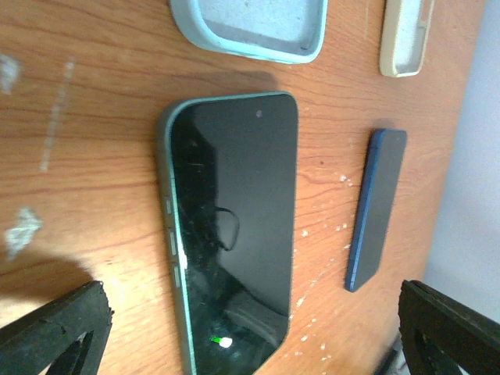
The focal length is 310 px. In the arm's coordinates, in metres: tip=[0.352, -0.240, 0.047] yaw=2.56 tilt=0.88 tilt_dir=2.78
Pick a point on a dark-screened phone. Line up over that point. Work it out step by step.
Dark-screened phone: pixel (234, 226)
Where the gripper would land: (192, 269)
Error right in the picture: about 0.022 m
Error up in the picture: about 0.010 m
Picture right, in the arm's axes = (cos(yaw), sin(yaw)) = (cos(2.56), sin(2.56)) = (-0.836, 0.549)
Picture up, in the arm's axes = (-sin(yaw), cos(yaw)) = (-0.549, -0.836)
Move = error right * picture right + error up * picture up = 0.022 * (-0.836, 0.549) + 0.010 * (-0.549, -0.836) = (-0.024, 0.004) m
New position = tip + move = (0.352, -0.240) + (-0.024, 0.004) = (0.328, -0.236) m
Length of the move = sqrt((-0.024)^2 + 0.004^2) = 0.024 m
Already lined up (within 0.02 m)? 0.024 >= 0.02, so no
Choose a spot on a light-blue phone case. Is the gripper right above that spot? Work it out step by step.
Light-blue phone case: pixel (250, 31)
Where the gripper would land: (192, 269)
Error right in the picture: about 0.036 m
Error up in the picture: about 0.086 m
Picture right, in the arm's axes = (cos(yaw), sin(yaw)) = (cos(2.56), sin(2.56)) = (-0.836, 0.549)
Picture up, in the arm's axes = (-sin(yaw), cos(yaw)) = (-0.549, -0.836)
Move = error right * picture right + error up * picture up = 0.036 * (-0.836, 0.549) + 0.086 * (-0.549, -0.836) = (-0.077, -0.052) m
New position = tip + move = (0.352, -0.240) + (-0.077, -0.052) = (0.275, -0.292) m
Length of the move = sqrt((-0.077)^2 + (-0.052)^2) = 0.093 m
Lined up (within 0.02 m)? 0.093 >= 0.02, so no
